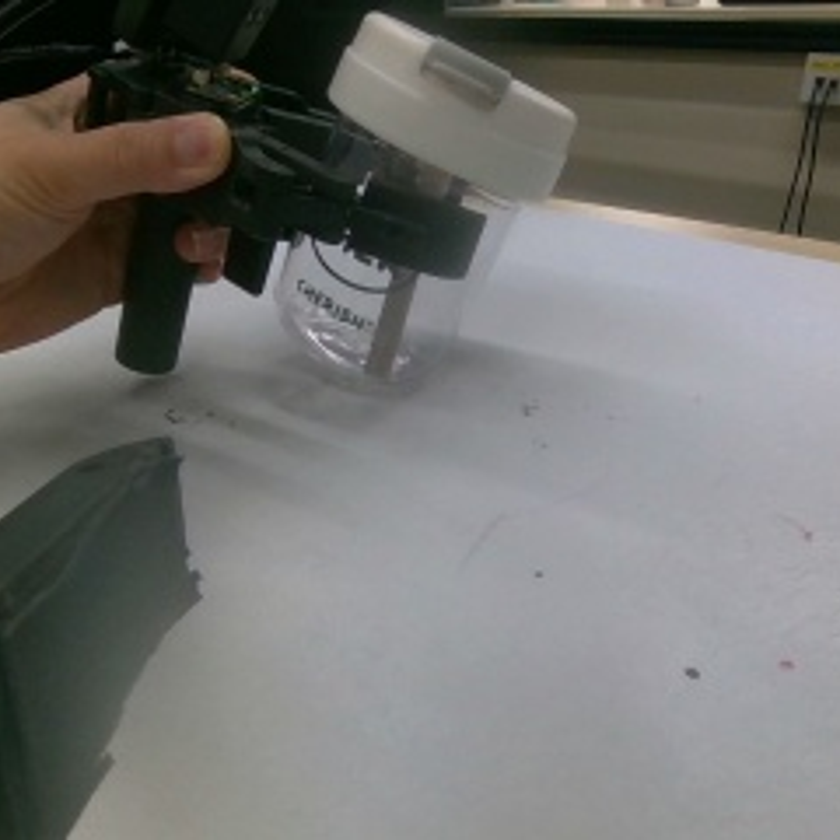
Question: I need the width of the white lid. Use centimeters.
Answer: 3.2

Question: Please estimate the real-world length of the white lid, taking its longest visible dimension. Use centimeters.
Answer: 7.6

